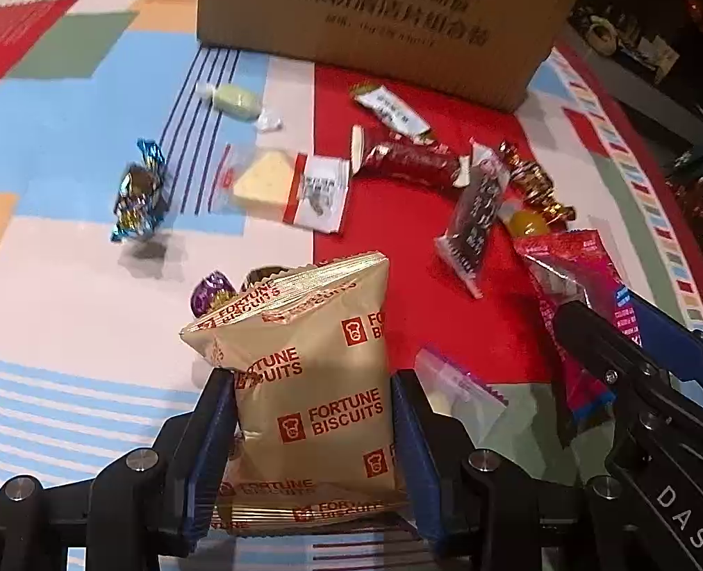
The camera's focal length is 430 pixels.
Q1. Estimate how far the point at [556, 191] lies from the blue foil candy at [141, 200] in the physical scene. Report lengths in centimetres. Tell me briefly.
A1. ~24.6 cm

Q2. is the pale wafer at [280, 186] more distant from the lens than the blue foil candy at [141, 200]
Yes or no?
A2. yes

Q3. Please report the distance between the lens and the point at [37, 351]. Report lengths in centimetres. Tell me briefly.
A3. About 12.6 cm.

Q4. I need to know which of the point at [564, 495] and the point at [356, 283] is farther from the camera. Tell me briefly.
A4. The point at [356, 283] is further.

